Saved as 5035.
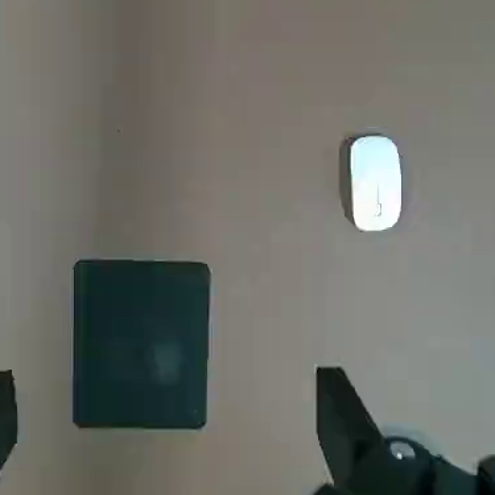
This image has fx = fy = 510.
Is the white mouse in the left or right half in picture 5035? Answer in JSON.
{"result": "right"}
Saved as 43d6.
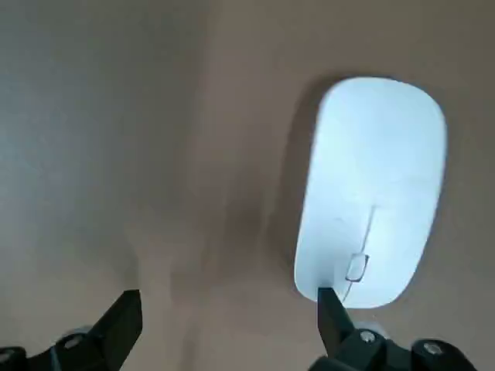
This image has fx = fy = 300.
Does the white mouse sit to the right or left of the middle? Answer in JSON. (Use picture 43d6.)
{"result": "right"}
